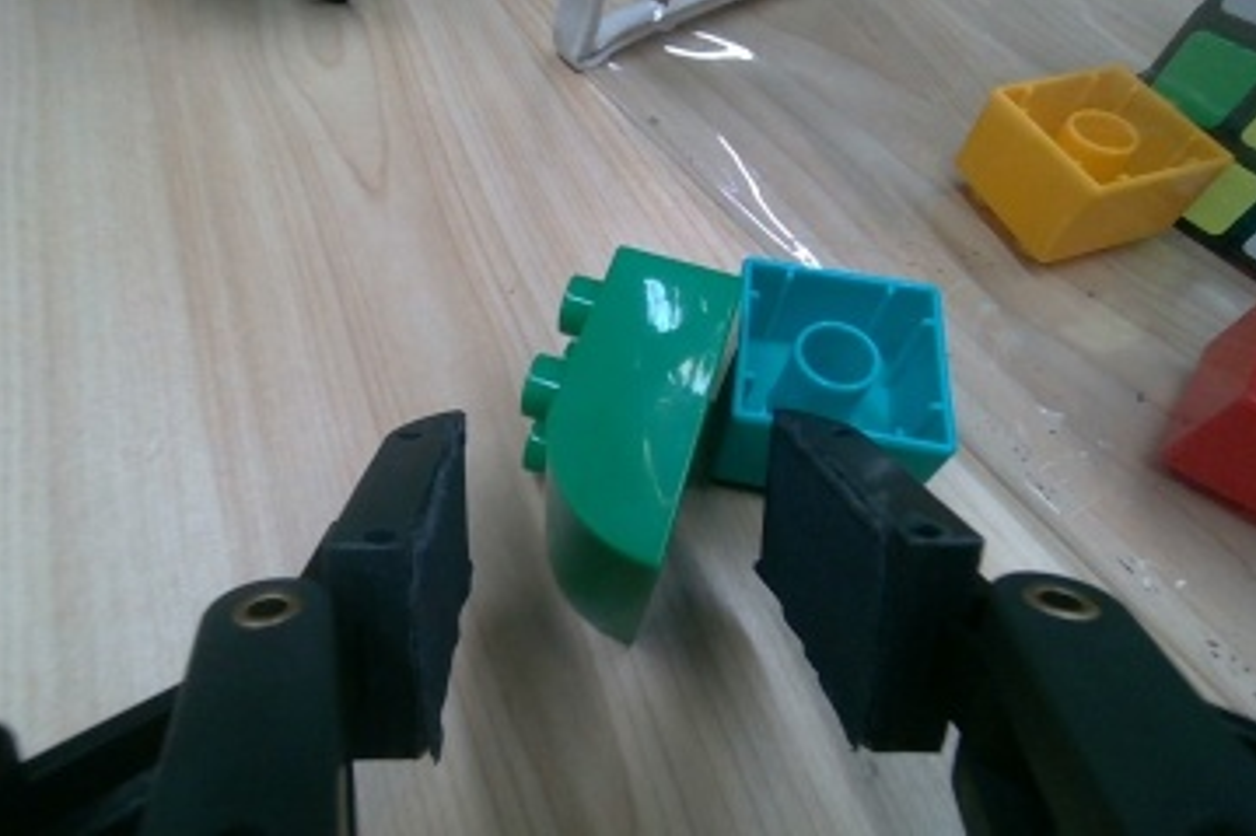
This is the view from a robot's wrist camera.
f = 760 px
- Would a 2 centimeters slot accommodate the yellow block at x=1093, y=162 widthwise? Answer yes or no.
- no
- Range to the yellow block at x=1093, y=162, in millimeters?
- The camera sees the yellow block at x=1093, y=162 at a depth of 143 millimeters.
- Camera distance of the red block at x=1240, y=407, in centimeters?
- Measured from the camera, the red block at x=1240, y=407 is 11.2 centimeters away.
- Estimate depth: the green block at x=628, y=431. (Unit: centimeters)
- The camera is separated from the green block at x=628, y=431 by 9.8 centimeters.
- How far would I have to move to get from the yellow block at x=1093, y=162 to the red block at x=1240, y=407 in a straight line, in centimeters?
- The actual distance between the yellow block at x=1093, y=162 and the red block at x=1240, y=407 is close to 5.6 centimeters.
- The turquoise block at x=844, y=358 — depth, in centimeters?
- The turquoise block at x=844, y=358 sits 11.9 centimeters from the camera.
